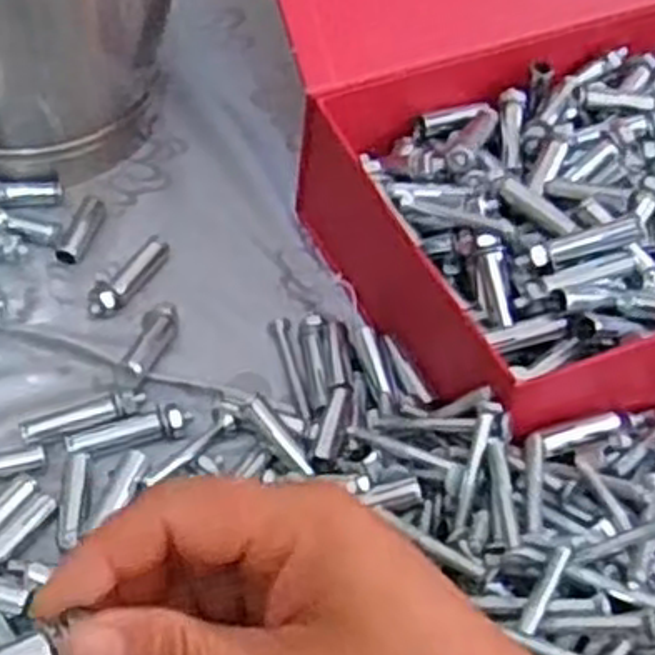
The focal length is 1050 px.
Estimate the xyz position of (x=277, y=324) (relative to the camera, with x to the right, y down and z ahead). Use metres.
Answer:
(-0.024, -0.002, 0.495)

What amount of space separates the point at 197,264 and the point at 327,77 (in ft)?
0.362

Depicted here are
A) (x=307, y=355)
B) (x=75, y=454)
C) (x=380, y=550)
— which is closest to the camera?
(x=380, y=550)

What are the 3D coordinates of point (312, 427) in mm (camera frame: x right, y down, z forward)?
(-7, 42, 446)

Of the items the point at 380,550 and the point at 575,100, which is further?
the point at 575,100

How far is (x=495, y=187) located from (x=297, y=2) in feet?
0.413

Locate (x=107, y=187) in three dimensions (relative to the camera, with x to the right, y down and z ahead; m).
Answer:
(-0.115, -0.073, 0.545)

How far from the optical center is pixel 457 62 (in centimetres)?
51.9

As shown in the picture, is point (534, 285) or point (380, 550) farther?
point (534, 285)

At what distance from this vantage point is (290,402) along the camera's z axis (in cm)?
47.1

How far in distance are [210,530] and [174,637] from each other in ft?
0.093

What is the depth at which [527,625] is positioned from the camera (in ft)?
1.159

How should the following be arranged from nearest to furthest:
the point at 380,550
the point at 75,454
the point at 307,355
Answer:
the point at 380,550
the point at 75,454
the point at 307,355

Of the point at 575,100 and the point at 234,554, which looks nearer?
the point at 234,554

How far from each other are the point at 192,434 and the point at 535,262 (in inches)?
6.52

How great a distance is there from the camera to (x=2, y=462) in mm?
435

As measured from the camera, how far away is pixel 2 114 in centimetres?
51.6

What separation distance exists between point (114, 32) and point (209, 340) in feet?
0.521

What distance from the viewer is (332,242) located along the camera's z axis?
0.528 m

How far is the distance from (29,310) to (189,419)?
99mm

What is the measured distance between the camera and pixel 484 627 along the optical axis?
0.285 m

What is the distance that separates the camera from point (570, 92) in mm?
526

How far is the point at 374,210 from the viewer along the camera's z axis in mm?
466
